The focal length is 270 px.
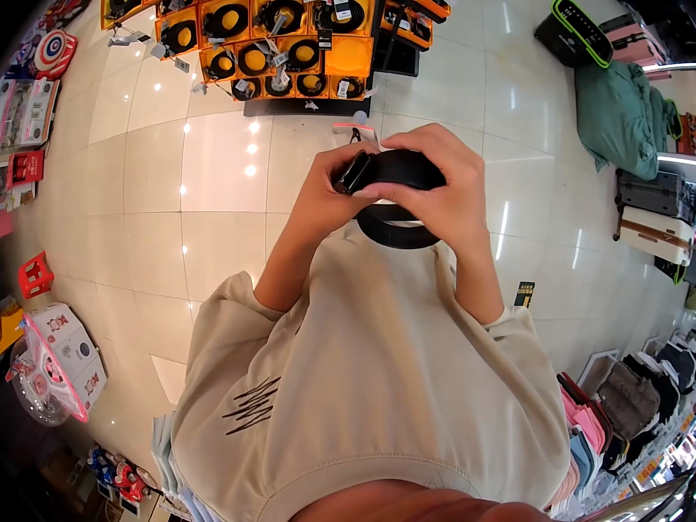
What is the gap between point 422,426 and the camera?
0.18m

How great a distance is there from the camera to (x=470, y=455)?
15.9 centimetres

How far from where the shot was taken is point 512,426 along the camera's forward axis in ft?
0.62

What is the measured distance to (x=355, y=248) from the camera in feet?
1.51

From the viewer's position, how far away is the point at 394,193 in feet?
0.76

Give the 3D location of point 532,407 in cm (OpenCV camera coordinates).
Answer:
(20.0, 16.1, 21.0)

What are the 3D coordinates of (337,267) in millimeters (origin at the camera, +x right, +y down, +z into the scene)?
(-16, 10, 415)

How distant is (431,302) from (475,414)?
0.19 metres

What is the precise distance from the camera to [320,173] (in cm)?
25.7

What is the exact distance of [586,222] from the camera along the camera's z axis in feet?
4.71

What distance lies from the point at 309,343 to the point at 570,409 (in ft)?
5.77

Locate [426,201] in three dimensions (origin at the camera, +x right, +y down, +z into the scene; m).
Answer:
(0.070, -0.054, 0.230)

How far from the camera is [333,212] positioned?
27.0 cm

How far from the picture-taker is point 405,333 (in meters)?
0.29
